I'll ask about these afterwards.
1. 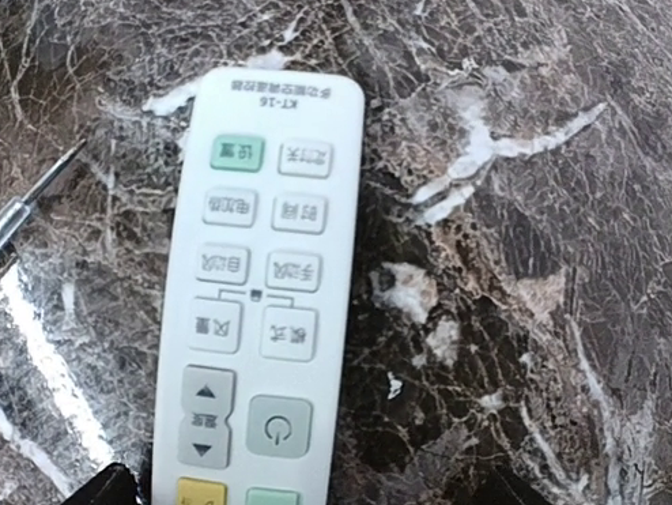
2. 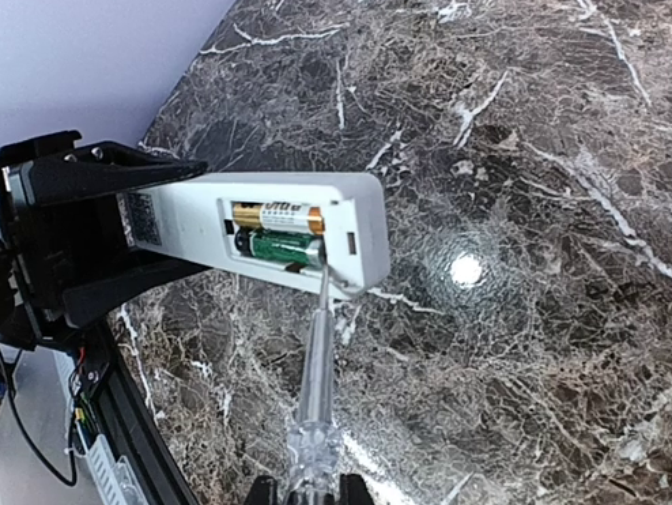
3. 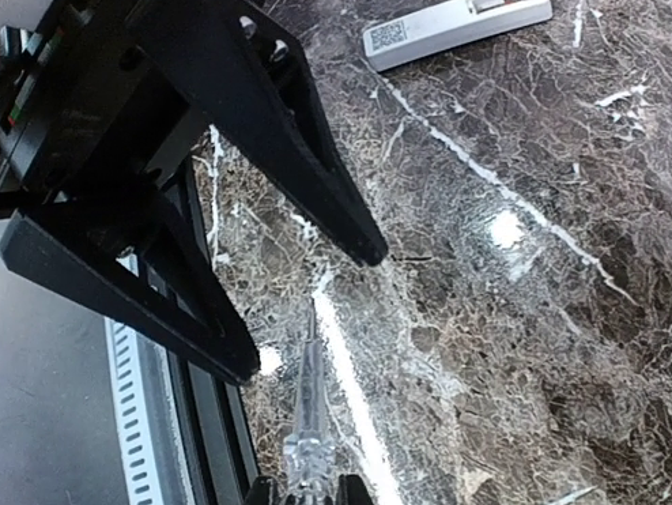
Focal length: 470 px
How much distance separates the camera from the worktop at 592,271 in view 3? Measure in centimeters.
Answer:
23.0 centimeters
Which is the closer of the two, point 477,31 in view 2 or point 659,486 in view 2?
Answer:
Point 659,486 in view 2
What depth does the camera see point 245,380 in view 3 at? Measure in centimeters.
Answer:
12.2 centimeters
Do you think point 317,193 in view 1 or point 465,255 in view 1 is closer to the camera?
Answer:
Point 317,193 in view 1
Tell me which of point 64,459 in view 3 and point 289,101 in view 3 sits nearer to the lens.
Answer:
Point 289,101 in view 3
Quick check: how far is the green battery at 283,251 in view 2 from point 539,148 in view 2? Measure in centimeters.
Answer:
20.2 centimeters
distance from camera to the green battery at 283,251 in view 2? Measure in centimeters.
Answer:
15.0 centimeters
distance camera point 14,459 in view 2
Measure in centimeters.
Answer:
58.4 centimeters
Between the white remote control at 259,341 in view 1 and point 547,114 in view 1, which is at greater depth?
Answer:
Point 547,114 in view 1
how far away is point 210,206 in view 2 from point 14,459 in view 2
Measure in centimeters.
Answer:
72.4 centimeters
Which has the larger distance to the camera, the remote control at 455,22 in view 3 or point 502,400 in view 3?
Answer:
The remote control at 455,22 in view 3
